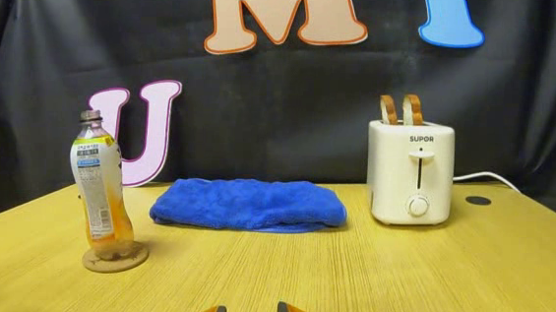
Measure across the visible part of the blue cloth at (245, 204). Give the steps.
Actual span: about 32.6 cm
Opposite edges: (156, 201), (345, 209)
Span in the image = sqrt((345 - 156)^2 + (209 - 201)^2) = 189 px
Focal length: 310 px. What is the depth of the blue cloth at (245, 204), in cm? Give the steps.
Distance = focal length * actual span / span in the image = 310 * 32.6 / 189 = 53.5 cm
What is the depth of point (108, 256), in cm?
38.3
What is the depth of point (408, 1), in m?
0.56
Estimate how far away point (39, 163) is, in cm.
82.4
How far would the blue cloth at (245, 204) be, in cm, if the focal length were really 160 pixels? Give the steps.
Distance = focal length * actual span / span in the image = 160 * 32.6 / 189 = 27.6 cm
